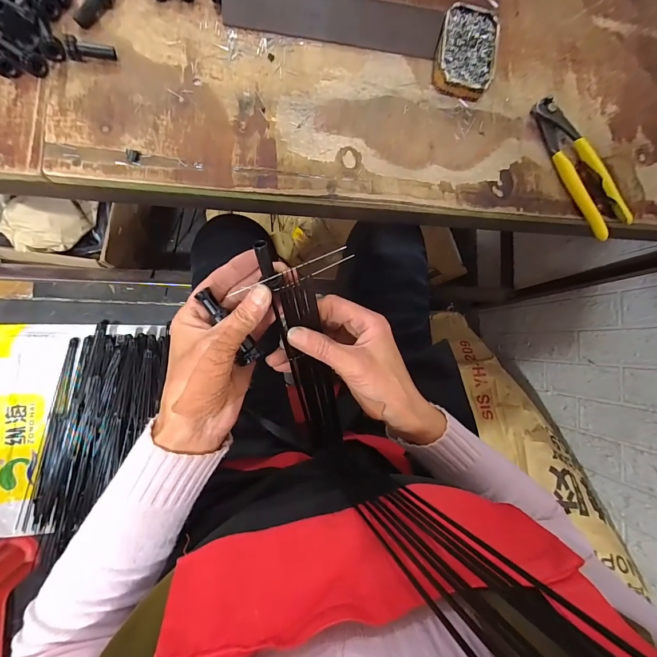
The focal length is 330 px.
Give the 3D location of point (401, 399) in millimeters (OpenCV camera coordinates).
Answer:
(60, 59, 275)

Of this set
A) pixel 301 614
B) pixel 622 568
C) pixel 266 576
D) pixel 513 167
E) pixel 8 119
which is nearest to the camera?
pixel 301 614

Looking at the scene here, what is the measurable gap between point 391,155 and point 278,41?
0.160 meters

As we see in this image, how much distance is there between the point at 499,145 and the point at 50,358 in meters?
1.142

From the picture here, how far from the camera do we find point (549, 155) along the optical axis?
36.9 centimetres

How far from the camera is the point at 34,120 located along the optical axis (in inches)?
11.68

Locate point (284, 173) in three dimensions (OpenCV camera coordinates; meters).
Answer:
(-0.043, -0.153, 0.331)

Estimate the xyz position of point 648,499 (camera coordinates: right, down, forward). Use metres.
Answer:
(0.590, 0.315, 0.617)

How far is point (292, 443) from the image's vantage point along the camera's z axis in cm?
40.7

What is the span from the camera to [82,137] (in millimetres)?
301

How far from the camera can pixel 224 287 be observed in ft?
0.871

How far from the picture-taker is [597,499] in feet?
2.299

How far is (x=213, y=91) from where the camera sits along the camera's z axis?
0.324m

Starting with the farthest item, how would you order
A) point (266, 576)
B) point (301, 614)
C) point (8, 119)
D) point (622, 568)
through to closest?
point (622, 568)
point (8, 119)
point (266, 576)
point (301, 614)

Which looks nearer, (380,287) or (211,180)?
(211,180)

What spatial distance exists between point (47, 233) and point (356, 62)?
73.8 cm

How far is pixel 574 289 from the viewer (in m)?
0.751

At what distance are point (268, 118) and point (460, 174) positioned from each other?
207 millimetres

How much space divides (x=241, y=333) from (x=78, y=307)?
95.0cm

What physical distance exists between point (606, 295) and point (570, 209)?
43.7cm

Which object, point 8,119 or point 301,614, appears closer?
point 301,614

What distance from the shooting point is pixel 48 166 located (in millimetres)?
296

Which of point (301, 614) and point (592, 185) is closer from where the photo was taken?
point (301, 614)
